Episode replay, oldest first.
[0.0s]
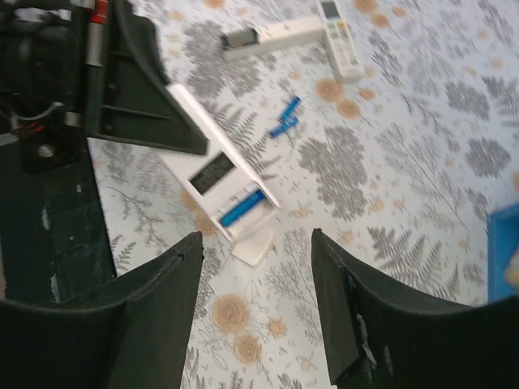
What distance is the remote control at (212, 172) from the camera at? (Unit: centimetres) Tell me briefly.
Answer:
It's about 25.1cm away.
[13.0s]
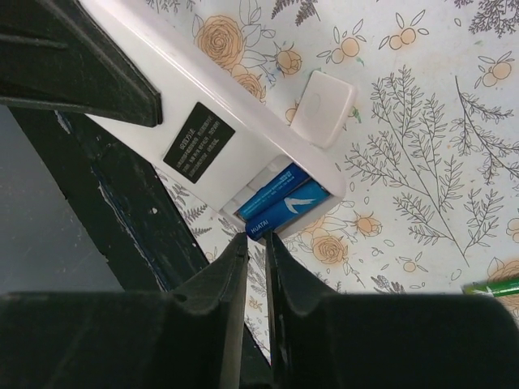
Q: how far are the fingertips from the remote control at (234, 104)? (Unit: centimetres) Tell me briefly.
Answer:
Around 6.5cm, I'd say.
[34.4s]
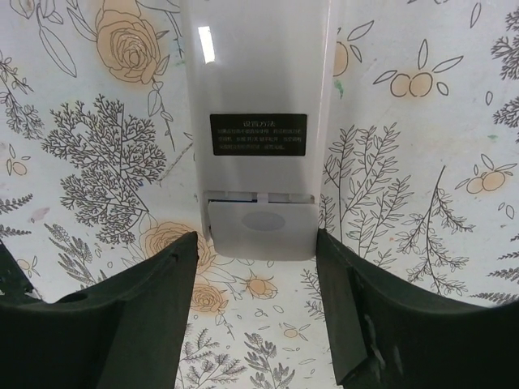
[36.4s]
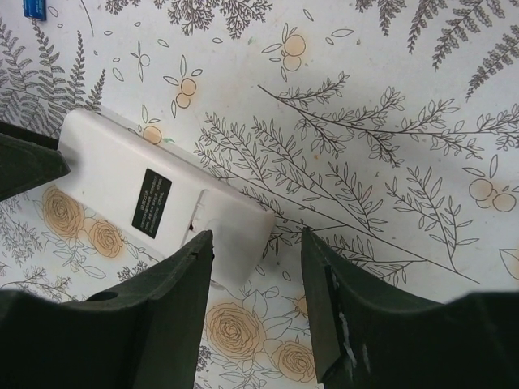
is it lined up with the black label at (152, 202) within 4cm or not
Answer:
Nope.
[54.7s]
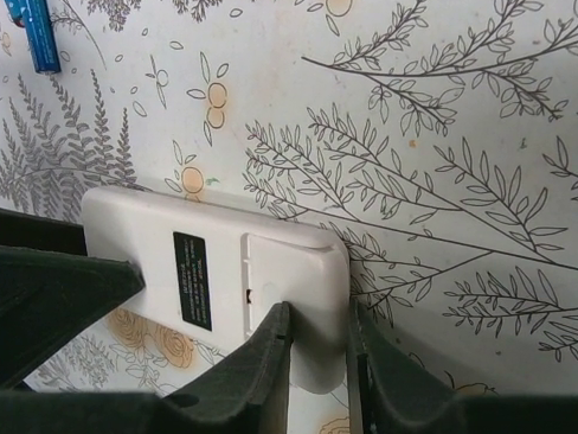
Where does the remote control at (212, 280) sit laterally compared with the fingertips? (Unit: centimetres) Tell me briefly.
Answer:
3.9cm left, roughly.
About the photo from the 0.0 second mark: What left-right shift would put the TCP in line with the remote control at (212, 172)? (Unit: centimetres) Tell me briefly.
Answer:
My estimate is 3.6cm left.
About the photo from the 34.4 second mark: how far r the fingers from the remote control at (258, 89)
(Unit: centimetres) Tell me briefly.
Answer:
It measures 6.9cm.
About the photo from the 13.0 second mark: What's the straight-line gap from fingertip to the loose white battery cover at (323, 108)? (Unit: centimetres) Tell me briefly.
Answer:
I estimate 12.7cm.
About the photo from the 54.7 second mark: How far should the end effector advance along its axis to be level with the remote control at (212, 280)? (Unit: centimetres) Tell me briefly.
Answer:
Roughly 1.9cm ahead of the tips.
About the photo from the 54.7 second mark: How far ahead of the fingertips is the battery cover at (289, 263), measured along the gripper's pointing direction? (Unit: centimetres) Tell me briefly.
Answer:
About 1.0cm.
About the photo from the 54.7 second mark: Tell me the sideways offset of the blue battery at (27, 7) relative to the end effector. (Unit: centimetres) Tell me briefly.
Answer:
13.6cm left, roughly.
